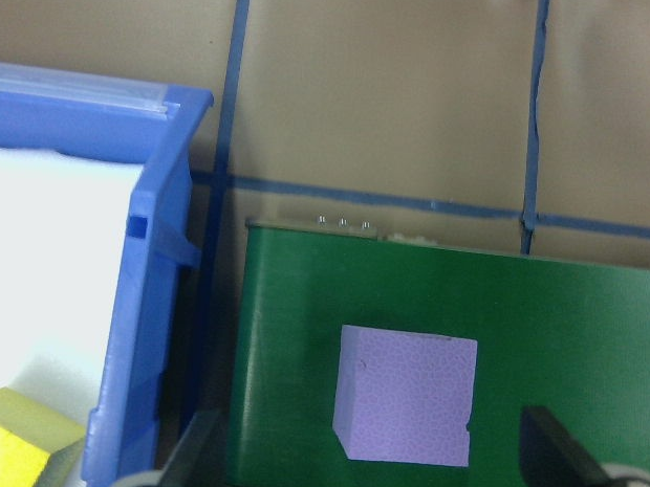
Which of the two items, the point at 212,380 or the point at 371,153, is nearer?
the point at 212,380

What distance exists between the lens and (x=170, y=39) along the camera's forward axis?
0.405m

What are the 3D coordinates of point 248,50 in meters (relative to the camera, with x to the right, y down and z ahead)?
(-0.063, -0.161, 0.407)

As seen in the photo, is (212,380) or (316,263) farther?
(212,380)

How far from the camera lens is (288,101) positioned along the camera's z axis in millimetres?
405

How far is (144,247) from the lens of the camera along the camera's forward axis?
23.6cm

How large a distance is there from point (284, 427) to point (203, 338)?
4.20 inches

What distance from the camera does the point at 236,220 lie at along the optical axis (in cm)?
37.7

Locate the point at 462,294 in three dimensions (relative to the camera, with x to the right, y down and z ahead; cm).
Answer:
(8.6, 3.2, 30.1)

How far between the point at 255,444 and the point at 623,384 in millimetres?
229

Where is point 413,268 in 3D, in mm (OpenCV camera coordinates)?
(55, 16, 302)

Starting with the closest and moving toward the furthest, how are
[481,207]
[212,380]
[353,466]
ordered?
[353,466], [212,380], [481,207]

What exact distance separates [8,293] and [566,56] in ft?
1.585

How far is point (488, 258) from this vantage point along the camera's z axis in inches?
11.93

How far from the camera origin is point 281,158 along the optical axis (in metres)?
0.392

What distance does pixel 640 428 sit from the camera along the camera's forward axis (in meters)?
0.296

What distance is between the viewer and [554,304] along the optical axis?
303 mm

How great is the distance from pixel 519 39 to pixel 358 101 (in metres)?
0.157

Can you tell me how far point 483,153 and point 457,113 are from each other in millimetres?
41

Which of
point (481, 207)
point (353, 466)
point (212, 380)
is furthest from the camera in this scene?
point (481, 207)

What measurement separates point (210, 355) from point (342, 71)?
0.256 metres

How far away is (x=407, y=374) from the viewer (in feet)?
0.846

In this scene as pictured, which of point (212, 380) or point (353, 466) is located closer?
point (353, 466)
